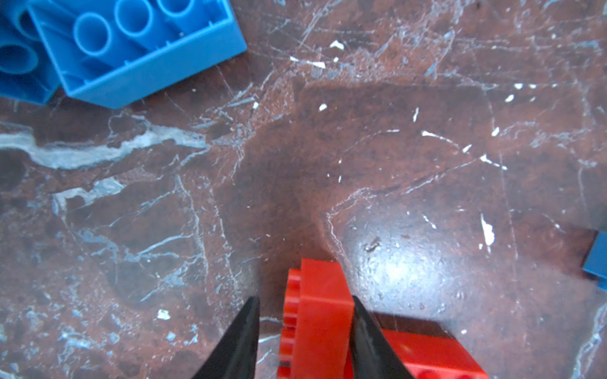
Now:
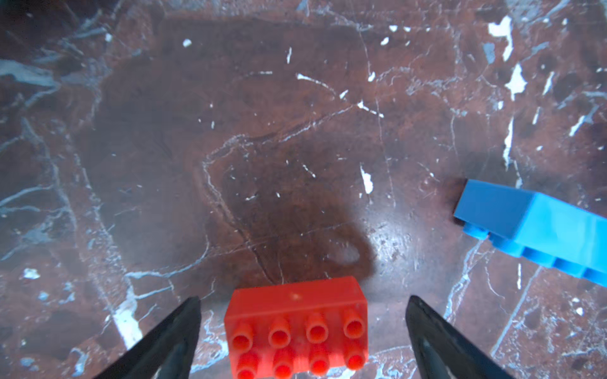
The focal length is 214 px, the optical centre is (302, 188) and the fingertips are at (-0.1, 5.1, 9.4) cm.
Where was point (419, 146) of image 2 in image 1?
[544, 197]
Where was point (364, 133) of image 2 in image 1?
[487, 185]
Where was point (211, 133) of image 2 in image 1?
[338, 187]
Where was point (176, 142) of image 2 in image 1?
[304, 195]
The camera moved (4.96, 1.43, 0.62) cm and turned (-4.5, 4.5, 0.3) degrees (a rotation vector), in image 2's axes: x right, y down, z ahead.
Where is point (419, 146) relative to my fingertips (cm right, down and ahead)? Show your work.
Same point in image 1: (544, 197)
Lens distortion: small
With the camera's turn undone = (544, 197) rotated by (4.5, -4.5, -0.3) degrees = (509, 179)
Shift in x = 509 - 419 = 90 px
Pixels from centre = 509 - 302 = 207 px
Depth = (focal length * move right - pixels from centre * move ahead) / shift = (214 * 4.96 - 207 * 0.62) / 90 = (1061.44 - 128.34) / 90 = 933.1 / 90 = 10.4 cm
Right of the camera = (x - centre x) * depth / focal length = (419 - 302) * 10.4 / 214 = 5.7 cm
Down from the camera = (y - centre y) * depth / focal length = (146 - 188) * 10.4 / 214 = -2.0 cm
From the fingertips = (right, down, depth) - fingertips = (5.7, -2.0, 10.4) - (-0.1, 5.1, 9.4) = (5.8, -7.1, 1.0) cm
Between the fingers? no
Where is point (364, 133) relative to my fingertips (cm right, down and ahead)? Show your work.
Same point in image 1: (487, 185)
Lens distortion: small
With the camera's turn undone = (487, 185) rotated by (4.5, -4.5, -0.3) degrees = (460, 168)
Shift in x = 460 - 364 = 96 px
Pixels from centre = 460 - 302 = 158 px
Depth = (focal length * move right - pixels from centre * move ahead) / shift = (214 * 4.96 - 158 * 0.62) / 96 = (1061.44 - 97.96) / 96 = 963.48 / 96 = 10.0 cm
Right of the camera: about 2.9 cm
Down from the camera: about -2.4 cm
From the fingertips = (right, down, depth) - fingertips = (2.9, -2.4, 10.0) - (-0.1, 5.1, 9.4) = (3.0, -7.5, 0.6) cm
Between the fingers? no
